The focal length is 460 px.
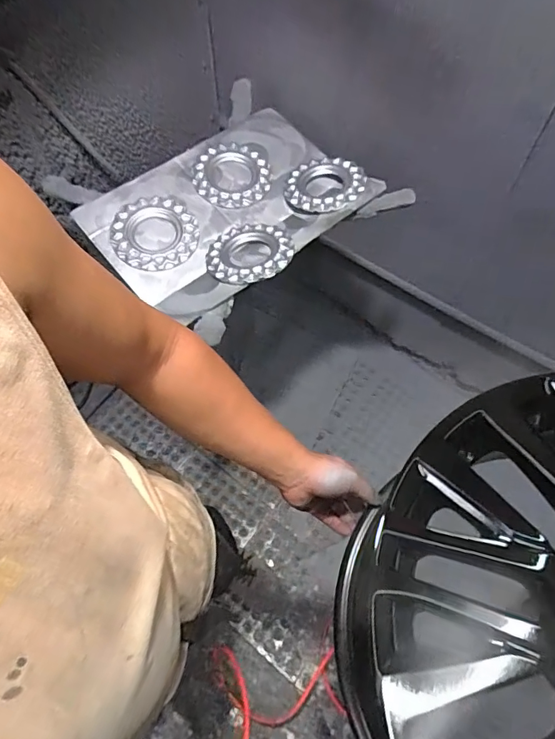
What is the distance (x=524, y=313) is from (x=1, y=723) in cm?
131.2

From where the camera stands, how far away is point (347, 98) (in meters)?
1.169

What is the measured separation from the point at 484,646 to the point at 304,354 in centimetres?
129.1

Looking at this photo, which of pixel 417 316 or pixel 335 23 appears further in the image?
pixel 417 316

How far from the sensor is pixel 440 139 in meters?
1.101

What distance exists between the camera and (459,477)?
1.409 ft

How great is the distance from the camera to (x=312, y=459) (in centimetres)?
56.3

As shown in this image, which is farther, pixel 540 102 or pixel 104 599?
pixel 540 102

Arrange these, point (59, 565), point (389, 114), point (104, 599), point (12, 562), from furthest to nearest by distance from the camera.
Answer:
point (389, 114), point (104, 599), point (59, 565), point (12, 562)

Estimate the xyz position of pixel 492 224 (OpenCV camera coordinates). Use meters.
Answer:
(0.536, -0.362, 1.149)

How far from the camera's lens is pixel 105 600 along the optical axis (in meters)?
0.285

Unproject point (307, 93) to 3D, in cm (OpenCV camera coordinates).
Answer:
(7.8, -72.7, 121.5)

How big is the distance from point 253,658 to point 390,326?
1073 mm

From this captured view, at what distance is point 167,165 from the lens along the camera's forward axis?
3.216 ft

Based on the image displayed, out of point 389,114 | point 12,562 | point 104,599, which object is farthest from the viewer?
point 389,114

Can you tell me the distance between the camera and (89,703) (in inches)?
11.13

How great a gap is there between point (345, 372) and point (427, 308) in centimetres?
36.5

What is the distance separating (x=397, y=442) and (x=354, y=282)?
1.760 feet

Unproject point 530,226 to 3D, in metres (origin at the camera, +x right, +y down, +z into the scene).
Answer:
(0.602, -0.340, 1.095)

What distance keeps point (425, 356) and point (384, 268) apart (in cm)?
36.5

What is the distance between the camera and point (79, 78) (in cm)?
99.3

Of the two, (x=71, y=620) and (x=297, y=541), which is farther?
(x=297, y=541)

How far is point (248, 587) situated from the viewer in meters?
1.258
